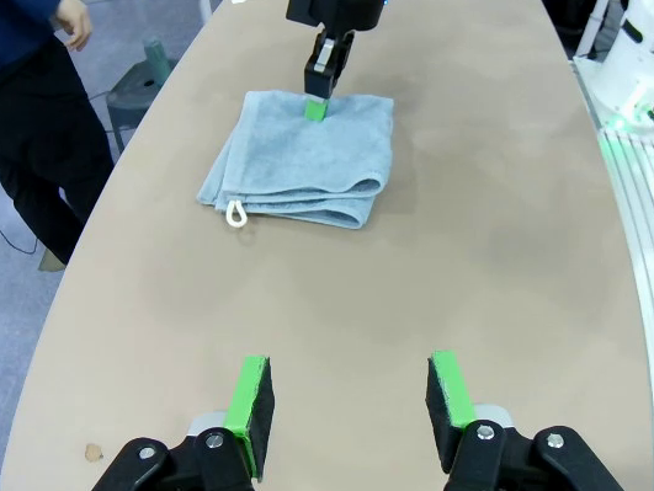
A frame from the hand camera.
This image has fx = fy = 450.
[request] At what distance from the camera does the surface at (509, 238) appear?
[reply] 42.6 centimeters
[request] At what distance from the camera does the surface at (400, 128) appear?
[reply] 51.2 centimeters
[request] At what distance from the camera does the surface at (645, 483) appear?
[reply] 28.2 centimeters
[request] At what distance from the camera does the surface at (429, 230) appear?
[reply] 43.2 centimeters
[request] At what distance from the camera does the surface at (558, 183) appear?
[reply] 46.3 centimeters
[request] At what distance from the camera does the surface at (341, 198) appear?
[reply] 43.7 centimeters
